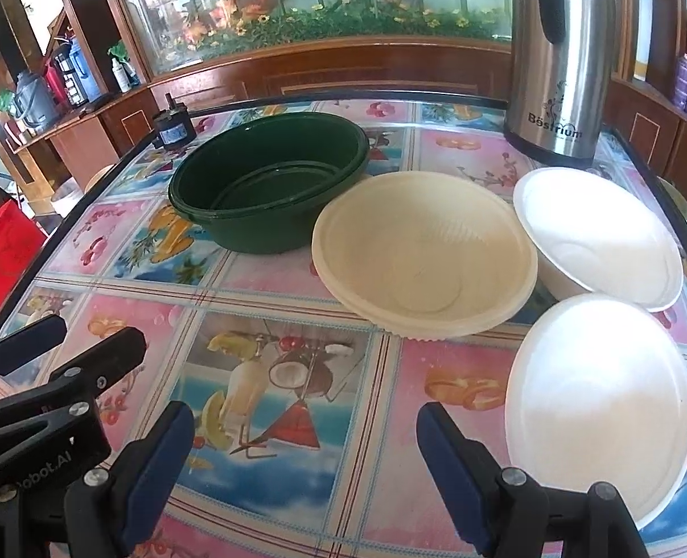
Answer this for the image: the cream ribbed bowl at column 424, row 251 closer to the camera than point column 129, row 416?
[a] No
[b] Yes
a
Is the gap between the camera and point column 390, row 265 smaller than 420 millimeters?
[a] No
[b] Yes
b
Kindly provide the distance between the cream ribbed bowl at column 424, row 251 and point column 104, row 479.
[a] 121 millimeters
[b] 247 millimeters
b
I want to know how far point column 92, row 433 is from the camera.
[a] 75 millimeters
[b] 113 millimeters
a
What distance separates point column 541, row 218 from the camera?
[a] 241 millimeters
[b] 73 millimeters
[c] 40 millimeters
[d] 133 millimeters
a
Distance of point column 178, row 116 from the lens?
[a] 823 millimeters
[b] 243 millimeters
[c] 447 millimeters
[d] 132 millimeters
c
